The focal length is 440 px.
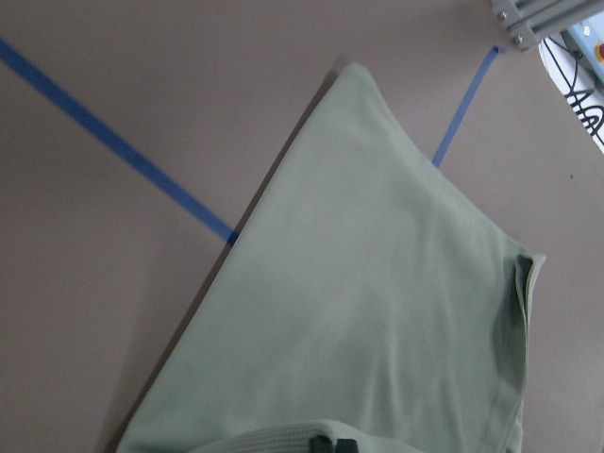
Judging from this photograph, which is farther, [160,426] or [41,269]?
[160,426]

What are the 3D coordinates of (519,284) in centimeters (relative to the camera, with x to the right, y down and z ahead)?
(22.5, 5.7, 45.5)

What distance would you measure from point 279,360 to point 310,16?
27.2 cm

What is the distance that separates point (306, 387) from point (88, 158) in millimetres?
214

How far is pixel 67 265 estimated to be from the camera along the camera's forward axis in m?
0.251

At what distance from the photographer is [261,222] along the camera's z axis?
1.035ft

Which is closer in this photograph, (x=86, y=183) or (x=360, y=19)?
(x=86, y=183)

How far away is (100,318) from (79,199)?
0.071m

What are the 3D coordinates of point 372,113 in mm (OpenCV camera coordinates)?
(60, -100, 380)

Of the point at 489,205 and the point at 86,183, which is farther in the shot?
the point at 489,205

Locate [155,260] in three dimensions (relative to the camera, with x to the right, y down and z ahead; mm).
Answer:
(-93, 20, 276)

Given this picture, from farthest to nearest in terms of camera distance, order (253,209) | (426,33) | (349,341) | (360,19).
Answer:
(426,33) > (360,19) > (349,341) > (253,209)

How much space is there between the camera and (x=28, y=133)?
0.814ft

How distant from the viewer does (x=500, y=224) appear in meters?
0.457

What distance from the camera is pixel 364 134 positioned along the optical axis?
374 millimetres

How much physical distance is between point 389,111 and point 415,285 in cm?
15.6

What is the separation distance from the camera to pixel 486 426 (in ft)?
1.351

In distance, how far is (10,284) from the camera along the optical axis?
23.6cm

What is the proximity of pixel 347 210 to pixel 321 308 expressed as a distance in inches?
3.21

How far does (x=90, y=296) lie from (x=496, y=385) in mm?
374

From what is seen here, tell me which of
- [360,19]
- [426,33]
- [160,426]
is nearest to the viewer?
[160,426]

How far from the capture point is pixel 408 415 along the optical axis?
1.205ft

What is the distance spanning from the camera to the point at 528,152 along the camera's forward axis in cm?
49.6
